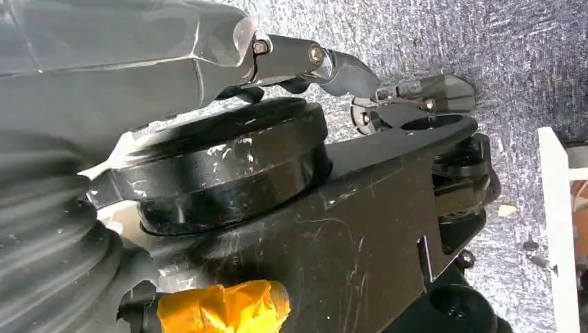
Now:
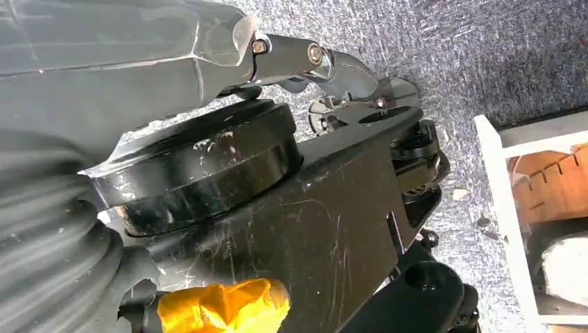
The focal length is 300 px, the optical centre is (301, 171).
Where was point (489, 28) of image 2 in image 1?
[575, 27]
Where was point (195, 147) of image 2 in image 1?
[210, 152]
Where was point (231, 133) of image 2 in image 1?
[250, 140]
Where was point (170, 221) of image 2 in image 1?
[181, 223]
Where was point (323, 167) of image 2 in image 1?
[351, 183]
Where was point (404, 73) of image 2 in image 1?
[462, 72]
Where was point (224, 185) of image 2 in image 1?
[237, 195]
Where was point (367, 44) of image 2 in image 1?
[424, 36]
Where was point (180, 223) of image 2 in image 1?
[189, 228]
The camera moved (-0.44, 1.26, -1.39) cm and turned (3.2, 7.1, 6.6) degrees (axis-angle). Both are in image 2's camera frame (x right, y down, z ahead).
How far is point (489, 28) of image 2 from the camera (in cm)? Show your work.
Same point in image 1: (575, 27)
Lens distortion: small
Without the rotation = (575, 27) rotated by (-3.2, -7.1, -6.6) degrees = (493, 34)
Disparity in y = 34 - 28 = 6 px, too small to triangulate
Depth ~ 33.6 cm
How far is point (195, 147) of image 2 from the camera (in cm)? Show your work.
Same point in image 1: (210, 152)
Lens distortion: small
Without the rotation = (210, 152) rotated by (-3.2, -7.1, -6.6) degrees = (167, 182)
Disparity in y = 182 - 147 = 35 px
Pixels from centre = 182 - 171 = 11 px
Depth = (focal length * move down - pixels from centre * move ahead) / disparity = (300 * 1.26 - 11 * (-1.39)) / 35 = (378 - (-15.29)) / 35 = 393.29 / 35 = 11.2 cm
